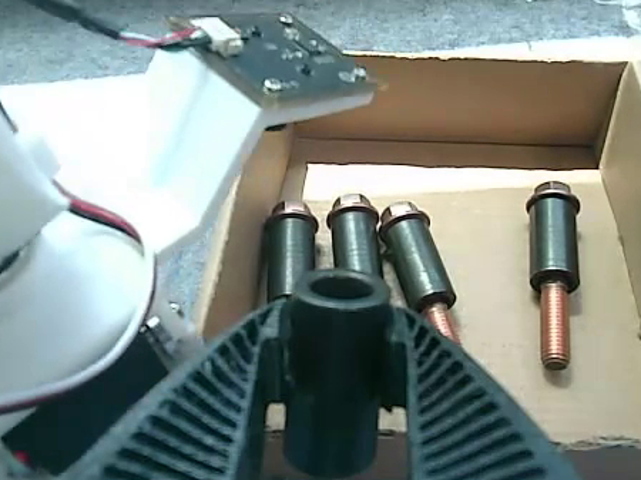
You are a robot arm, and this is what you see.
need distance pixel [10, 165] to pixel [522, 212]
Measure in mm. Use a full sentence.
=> The real-world distance between pixel [10, 165] and pixel [522, 212] is approximately 204 mm.
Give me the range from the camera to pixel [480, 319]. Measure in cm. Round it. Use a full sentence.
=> The range from the camera to pixel [480, 319] is 23 cm.
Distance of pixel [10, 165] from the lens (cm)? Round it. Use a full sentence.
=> Along the camera's viewing axis, pixel [10, 165] is 11 cm out.
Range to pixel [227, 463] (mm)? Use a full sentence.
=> The depth of pixel [227, 463] is 89 mm.
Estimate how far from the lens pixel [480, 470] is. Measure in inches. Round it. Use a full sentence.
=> Looking through the camera, pixel [480, 470] is about 3 in away.
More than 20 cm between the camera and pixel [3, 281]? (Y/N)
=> N.
